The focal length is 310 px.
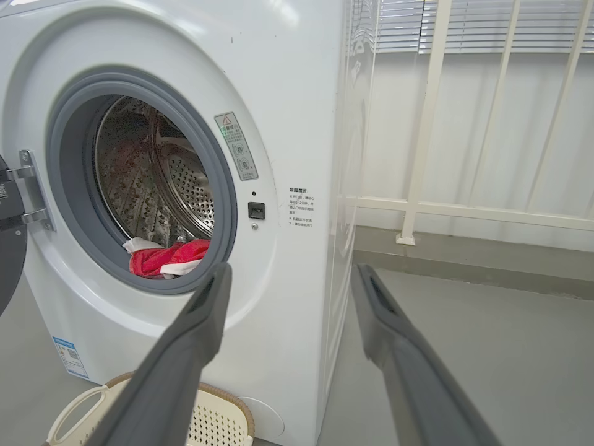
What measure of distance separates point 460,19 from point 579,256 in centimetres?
97.8

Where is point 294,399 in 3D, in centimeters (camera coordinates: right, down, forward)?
(-0.5, 27.8, 47.1)

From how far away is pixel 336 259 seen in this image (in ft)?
1.426

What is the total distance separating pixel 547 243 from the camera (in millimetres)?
1226

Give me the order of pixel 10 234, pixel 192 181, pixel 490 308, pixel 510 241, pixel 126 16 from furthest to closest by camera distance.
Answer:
pixel 510 241, pixel 490 308, pixel 192 181, pixel 10 234, pixel 126 16

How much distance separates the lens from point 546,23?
922 mm

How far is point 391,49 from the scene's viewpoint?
3.471 ft

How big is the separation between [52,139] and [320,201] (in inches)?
16.78

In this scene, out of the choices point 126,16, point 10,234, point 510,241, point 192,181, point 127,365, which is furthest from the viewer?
point 510,241

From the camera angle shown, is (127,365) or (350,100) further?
(127,365)

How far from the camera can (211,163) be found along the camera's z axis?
14.85 inches

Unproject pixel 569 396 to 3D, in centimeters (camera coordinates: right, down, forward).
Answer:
(61.5, 39.0, 67.8)

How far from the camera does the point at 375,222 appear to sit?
1318mm

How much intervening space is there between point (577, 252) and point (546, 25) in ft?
2.746

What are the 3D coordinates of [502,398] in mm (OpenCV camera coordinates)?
(456, 390, 675)

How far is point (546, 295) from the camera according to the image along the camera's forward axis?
1.043 m

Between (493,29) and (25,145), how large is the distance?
128.5 cm

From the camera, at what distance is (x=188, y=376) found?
63 mm

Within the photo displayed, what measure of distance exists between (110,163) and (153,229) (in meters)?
0.194

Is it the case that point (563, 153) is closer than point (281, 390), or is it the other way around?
point (281, 390)

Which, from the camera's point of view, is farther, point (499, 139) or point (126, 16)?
point (499, 139)

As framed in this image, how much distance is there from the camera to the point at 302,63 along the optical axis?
0.297 meters

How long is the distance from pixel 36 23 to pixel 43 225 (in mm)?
325
